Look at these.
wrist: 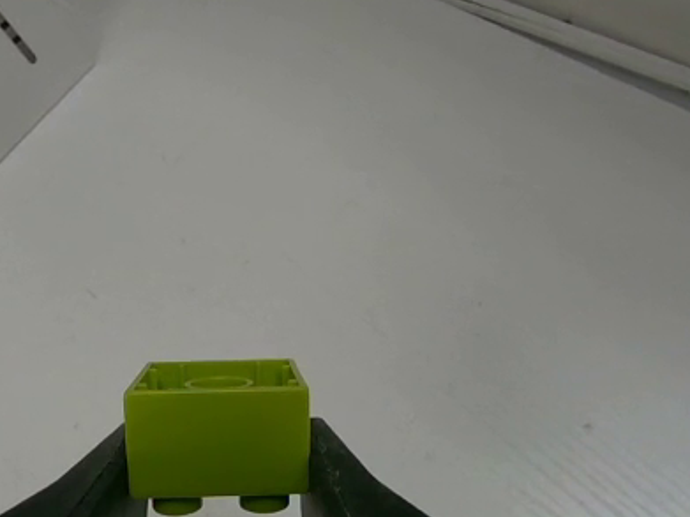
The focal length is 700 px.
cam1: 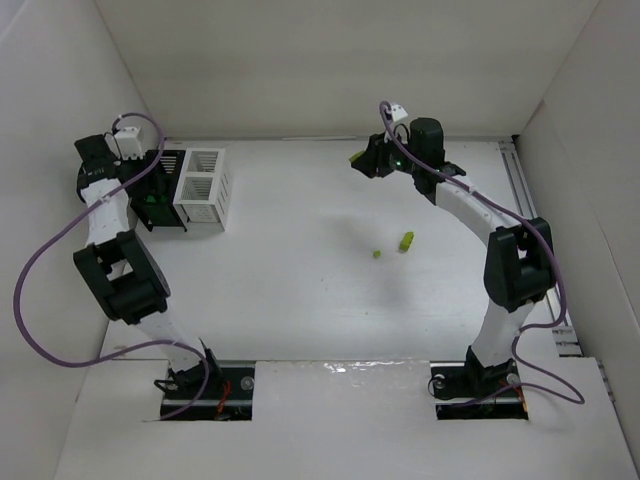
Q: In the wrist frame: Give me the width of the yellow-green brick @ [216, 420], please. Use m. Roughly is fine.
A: Just about 0.03 m.
